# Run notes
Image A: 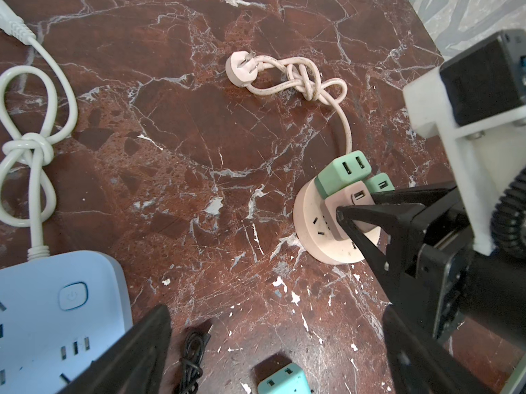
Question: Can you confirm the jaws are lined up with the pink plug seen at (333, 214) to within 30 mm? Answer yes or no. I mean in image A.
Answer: No.

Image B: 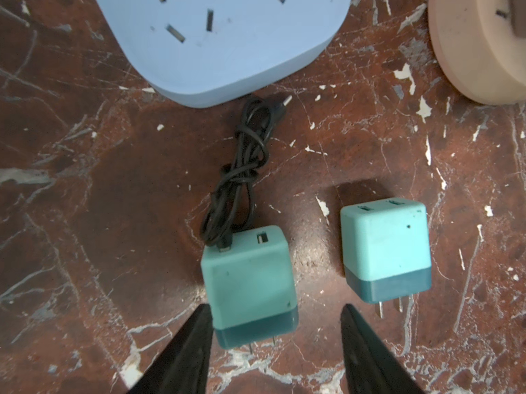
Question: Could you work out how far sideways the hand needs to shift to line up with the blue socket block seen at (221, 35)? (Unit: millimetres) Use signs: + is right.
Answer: -21

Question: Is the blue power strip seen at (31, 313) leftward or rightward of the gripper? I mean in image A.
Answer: left

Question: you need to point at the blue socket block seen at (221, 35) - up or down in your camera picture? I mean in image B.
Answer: up

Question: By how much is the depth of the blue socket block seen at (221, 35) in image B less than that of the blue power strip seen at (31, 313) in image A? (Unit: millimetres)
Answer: 62

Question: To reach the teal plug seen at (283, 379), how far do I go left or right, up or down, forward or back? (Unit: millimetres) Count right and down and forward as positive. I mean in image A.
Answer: +6, +140, +47

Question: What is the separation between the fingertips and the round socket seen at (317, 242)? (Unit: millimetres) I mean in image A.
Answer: 156

